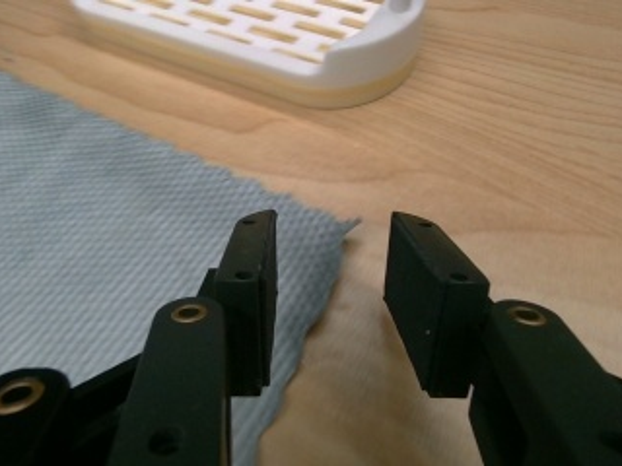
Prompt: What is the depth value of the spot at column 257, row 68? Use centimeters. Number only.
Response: 15.5

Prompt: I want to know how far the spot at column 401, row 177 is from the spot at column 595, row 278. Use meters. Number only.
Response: 0.061

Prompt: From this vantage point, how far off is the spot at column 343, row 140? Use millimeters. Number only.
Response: 150

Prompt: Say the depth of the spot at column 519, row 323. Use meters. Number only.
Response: 0.068

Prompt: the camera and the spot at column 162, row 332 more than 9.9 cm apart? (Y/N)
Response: N

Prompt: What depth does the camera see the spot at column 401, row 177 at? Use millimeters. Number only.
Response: 139

